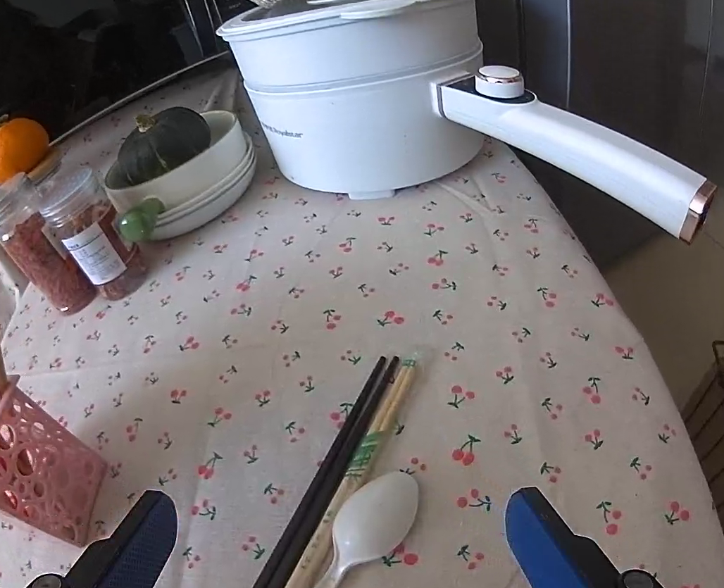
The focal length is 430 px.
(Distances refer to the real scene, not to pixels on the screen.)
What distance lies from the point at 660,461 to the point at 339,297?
23.5cm

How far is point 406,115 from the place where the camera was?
1.055 ft

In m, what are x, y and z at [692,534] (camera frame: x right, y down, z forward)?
(0.175, 0.112, 0.149)

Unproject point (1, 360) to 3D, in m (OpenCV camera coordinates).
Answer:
(-0.188, 0.025, 0.167)

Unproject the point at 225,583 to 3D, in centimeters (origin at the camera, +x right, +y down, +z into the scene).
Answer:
(-7.1, 14.8, 18.0)

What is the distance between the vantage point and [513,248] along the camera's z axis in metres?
0.317

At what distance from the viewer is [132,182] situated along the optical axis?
376mm

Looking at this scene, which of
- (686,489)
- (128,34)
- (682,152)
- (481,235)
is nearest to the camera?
(686,489)

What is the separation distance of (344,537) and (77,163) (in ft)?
1.910

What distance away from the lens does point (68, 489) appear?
20.5cm

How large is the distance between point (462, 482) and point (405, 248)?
188mm

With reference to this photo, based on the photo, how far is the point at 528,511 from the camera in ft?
0.301

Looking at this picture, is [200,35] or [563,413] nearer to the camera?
[563,413]

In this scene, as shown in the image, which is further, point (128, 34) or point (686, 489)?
point (128, 34)

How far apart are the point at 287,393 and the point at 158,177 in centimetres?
25.4

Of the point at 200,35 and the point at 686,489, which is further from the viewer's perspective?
the point at 200,35

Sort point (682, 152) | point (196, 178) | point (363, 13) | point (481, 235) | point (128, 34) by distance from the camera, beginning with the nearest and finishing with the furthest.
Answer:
point (363, 13) < point (481, 235) < point (196, 178) < point (128, 34) < point (682, 152)

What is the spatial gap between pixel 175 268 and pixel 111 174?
0.135m

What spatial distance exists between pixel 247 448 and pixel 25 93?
0.523 m

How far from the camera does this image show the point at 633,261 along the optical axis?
685 mm

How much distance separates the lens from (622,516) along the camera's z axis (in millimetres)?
169

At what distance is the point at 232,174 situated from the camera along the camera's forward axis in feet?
1.286

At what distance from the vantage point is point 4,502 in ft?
0.499
